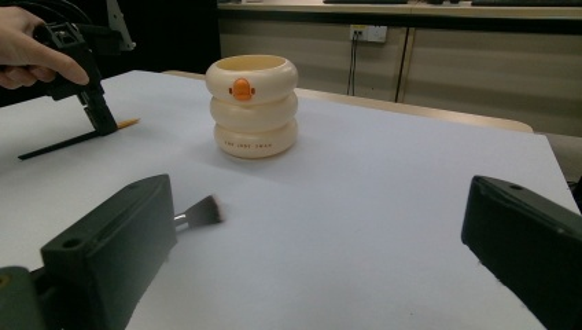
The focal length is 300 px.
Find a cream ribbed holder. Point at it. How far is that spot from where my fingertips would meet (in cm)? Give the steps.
Where the fingertips would meet: pixel (314, 181), depth ≈ 11.2 cm
Cream ribbed holder: pixel (251, 80), depth ≈ 29.4 cm
Ahead = object depth - fingertip depth = 29.4 - 11.2 = 18.2 cm
Right of the fingertips ≈ -4.7 cm
Down from the fingertips ≈ -8.9 cm
Distance = √(ahead² + right² + down²) = √(18.2² + (-4.7)² + (-8.9)²) = 20.8 cm
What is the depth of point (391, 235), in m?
0.240
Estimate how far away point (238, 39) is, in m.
1.778
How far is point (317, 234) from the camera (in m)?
0.243
